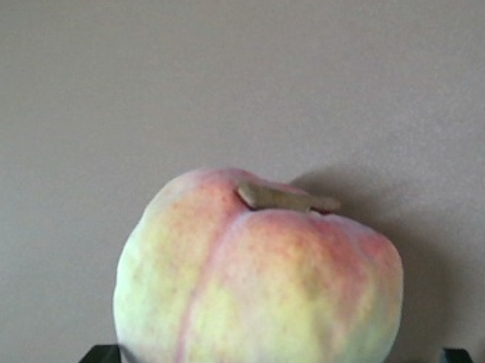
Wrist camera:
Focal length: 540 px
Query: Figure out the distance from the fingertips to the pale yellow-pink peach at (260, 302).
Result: 4.8 cm.
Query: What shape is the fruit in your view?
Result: Roundish, with a groove down it
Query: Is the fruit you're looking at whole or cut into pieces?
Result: It looks whole, with no visible cuts.
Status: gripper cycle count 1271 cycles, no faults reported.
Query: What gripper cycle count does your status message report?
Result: The gripper cycle count is 1271 cycles.
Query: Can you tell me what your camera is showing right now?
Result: A yellow and pinkish-red peach with a short brown stem is close to the camera against a plain grey-brown surface.
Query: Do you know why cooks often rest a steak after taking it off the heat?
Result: Resting helps the meat hold on to its juices when it is sliced.
